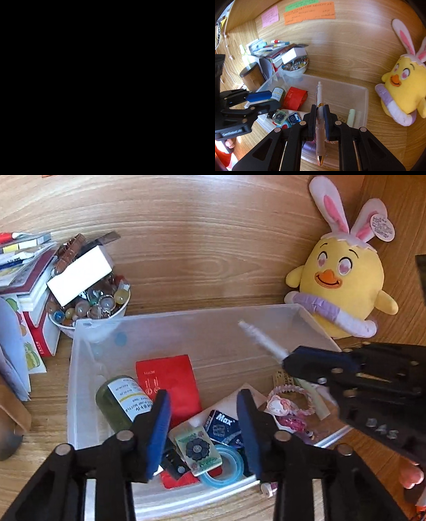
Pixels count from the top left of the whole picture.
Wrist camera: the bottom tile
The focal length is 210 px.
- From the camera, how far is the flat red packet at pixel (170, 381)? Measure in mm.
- Around 199 mm
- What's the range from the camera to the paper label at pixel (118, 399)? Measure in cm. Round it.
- Around 14 cm
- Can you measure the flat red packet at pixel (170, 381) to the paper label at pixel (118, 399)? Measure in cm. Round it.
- Around 6 cm
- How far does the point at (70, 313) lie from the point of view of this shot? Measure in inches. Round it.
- Around 8 in
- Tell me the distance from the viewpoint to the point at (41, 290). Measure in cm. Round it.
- Around 17 cm
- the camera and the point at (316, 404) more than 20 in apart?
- No
